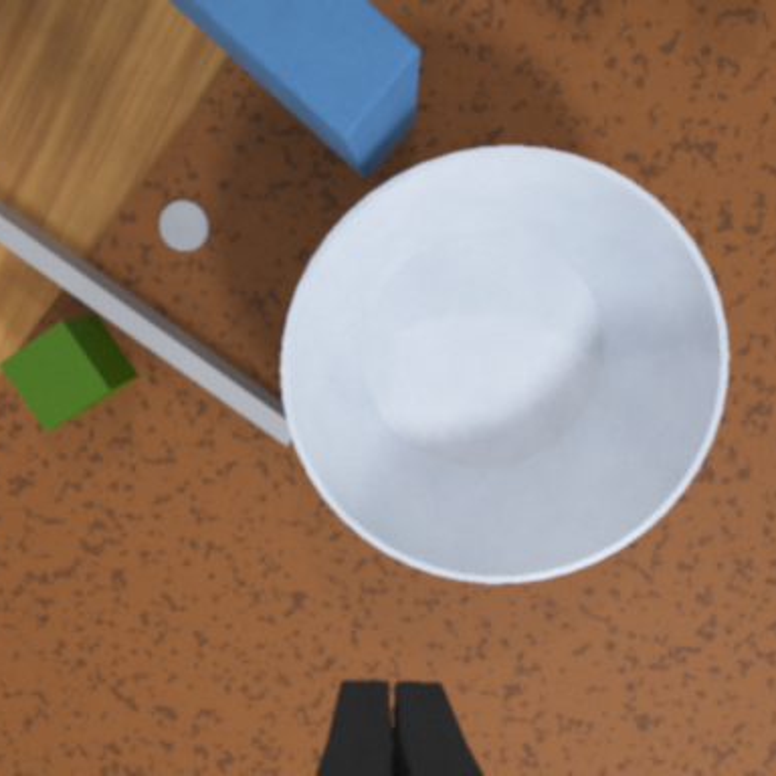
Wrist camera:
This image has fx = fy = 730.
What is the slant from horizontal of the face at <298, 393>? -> 75°
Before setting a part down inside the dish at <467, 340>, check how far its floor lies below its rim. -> 5 cm
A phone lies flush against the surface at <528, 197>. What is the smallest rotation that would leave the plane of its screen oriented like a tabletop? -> 65°
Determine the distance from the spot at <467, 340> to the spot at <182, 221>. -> 12 cm
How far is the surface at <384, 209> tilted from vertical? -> 17°
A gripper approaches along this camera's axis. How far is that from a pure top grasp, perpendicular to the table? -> 11°
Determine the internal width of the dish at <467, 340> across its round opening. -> 13 cm
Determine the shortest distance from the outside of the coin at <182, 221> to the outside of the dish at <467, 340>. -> 6 cm
